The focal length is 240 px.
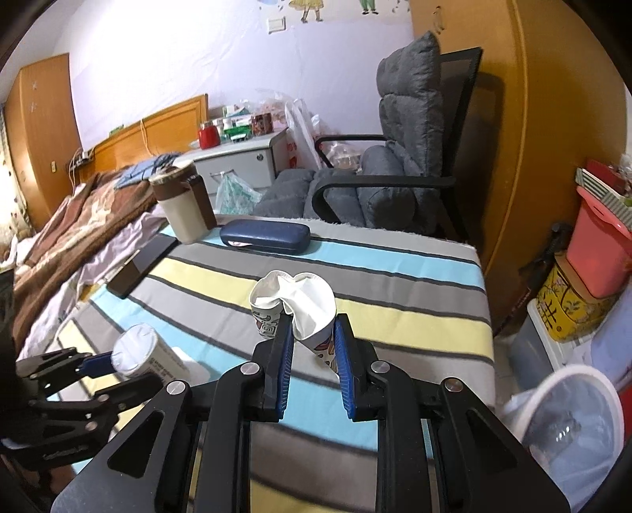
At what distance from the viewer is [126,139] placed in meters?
1.098

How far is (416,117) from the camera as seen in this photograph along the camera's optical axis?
0.354 m

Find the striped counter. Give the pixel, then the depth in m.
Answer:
[395, 276], 0.291 m

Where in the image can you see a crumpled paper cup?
(294, 306)

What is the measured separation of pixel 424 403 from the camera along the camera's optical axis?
2.39 inches

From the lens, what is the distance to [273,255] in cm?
35.2

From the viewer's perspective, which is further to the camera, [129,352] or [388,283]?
[388,283]

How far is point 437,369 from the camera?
0.187m

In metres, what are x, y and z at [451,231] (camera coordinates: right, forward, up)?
(0.344, 0.514, 0.073)

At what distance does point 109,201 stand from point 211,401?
3.963 ft

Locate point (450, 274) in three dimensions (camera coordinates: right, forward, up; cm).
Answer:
(18.6, 28.1, -1.7)

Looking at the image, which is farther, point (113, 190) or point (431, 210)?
point (113, 190)

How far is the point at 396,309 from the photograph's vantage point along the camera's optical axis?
0.825 feet

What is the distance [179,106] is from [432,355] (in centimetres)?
145.2

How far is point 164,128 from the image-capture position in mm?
1036

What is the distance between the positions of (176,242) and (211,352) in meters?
0.268

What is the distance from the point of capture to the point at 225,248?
1.249 feet

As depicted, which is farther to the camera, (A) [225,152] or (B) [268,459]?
(A) [225,152]

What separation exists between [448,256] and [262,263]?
0.267 metres
